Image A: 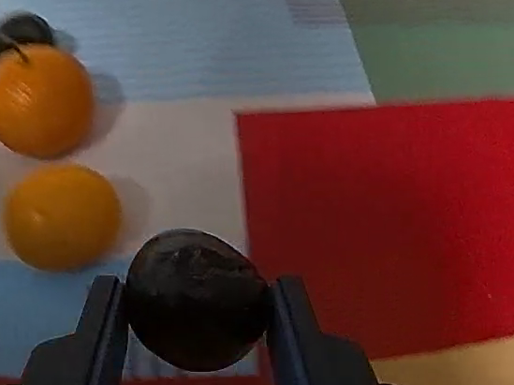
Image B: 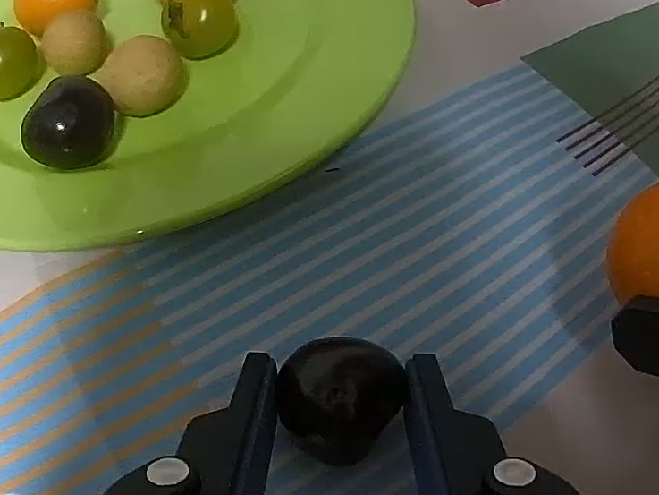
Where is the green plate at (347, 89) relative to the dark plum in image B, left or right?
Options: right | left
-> right
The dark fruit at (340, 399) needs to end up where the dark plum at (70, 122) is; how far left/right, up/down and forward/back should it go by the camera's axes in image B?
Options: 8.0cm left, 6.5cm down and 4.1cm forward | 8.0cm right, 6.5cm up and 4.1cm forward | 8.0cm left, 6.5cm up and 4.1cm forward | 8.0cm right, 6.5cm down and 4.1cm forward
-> 8.0cm left, 6.5cm up and 4.1cm forward
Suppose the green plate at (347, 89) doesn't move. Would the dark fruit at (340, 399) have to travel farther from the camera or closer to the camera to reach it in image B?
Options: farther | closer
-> farther
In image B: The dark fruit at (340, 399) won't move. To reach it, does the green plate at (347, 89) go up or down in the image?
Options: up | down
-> down
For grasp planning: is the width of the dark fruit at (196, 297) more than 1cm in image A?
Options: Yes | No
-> Yes
